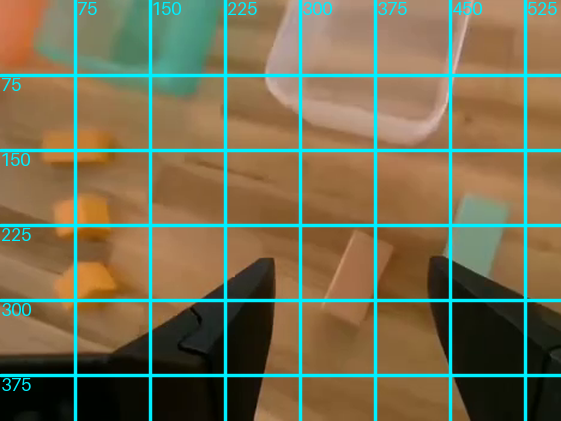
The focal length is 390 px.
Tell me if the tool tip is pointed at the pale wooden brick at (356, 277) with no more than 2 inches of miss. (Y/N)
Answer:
N
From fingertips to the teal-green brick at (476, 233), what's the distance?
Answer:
around 7.2 inches
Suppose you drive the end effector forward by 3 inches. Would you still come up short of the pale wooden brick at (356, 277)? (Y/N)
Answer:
Y
